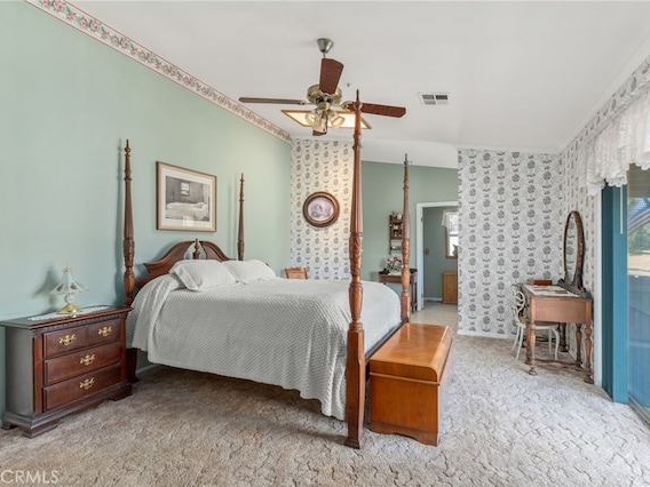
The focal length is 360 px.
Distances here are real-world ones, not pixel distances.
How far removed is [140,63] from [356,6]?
219 centimetres

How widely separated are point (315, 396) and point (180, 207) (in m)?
2.53

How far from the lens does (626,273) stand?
2.96m

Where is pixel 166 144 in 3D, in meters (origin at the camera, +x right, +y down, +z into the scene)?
(-1.62, -1.01, 3.72)

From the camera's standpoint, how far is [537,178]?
192 inches

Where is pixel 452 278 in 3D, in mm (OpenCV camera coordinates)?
(2779, 761, 7913)

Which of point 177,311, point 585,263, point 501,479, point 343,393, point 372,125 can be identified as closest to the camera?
point 501,479

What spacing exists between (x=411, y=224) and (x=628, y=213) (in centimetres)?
447

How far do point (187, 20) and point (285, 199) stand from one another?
136 inches

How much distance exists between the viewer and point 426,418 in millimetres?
2291

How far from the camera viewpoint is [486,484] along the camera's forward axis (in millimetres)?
1917

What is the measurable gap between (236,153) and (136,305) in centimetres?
245

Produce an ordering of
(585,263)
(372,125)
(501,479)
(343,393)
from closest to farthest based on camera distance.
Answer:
(501,479) < (343,393) < (585,263) < (372,125)

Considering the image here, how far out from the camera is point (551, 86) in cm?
303

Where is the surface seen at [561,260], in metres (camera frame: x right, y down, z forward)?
(3.05, 0.21, 4.68)

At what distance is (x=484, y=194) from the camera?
5.10 meters

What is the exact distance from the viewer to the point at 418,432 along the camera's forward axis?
2.32m

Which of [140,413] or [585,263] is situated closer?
[140,413]

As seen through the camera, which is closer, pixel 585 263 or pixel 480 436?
pixel 480 436

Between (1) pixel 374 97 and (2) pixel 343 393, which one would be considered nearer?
(2) pixel 343 393

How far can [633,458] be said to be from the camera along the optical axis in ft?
7.01

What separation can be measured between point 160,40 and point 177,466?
329 centimetres

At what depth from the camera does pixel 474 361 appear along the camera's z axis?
3928 millimetres
